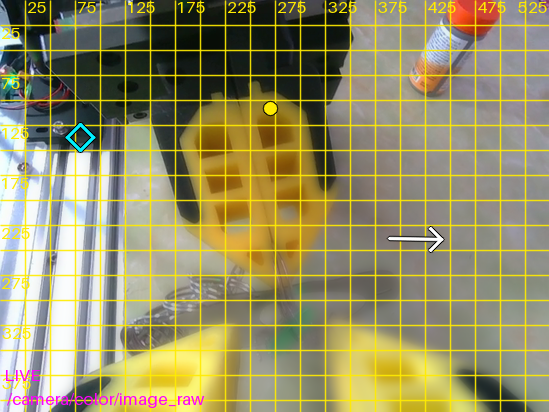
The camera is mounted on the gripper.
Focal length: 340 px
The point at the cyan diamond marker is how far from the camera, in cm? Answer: Judging by eye, the point at the cyan diamond marker is 33.0 cm from the camera.
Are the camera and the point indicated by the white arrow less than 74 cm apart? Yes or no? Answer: yes
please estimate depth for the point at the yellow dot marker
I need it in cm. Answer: The estimated depth of the point at the yellow dot marker from the camera is 10.2 cm.
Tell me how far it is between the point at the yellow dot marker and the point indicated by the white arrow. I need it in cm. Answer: The straight-line distance between the point at the yellow dot marker and the point indicated by the white arrow is 29.9 cm.
